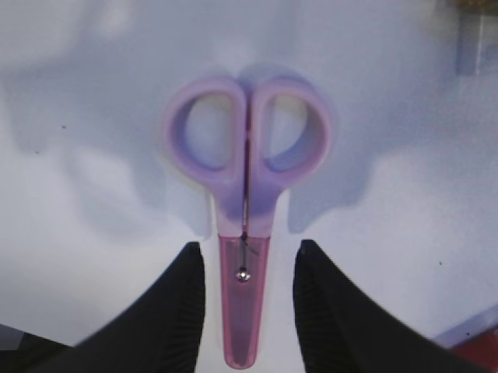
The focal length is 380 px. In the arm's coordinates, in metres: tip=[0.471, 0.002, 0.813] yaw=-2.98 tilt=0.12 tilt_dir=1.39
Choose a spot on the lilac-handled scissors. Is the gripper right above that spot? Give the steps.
Lilac-handled scissors: at (248, 186)
Where the gripper would land: (247, 223)
Offset right in the image ≈ 0.000 m
Offset up in the image ≈ 0.013 m
Image right, in the arm's axes = (cos(yaw), sin(yaw)) = (cos(-2.98), sin(-2.98)) = (-0.987, -0.161)
Image up, in the arm's axes = (-sin(yaw), cos(yaw)) = (0.161, -0.987)
Move = offset right × image right + offset up × image up = 0.000 × (-0.987, -0.161) + 0.013 × (0.161, -0.987) = (0.002, -0.013) m
Goal = tip + move = (0.471, 0.002) + (0.002, -0.013) = (0.473, -0.011) m
Distance to move = √(0.002² + (-0.013)²) = 0.013 m
Lined up (within 0.02 m)? 0.013 < 0.02, so yes
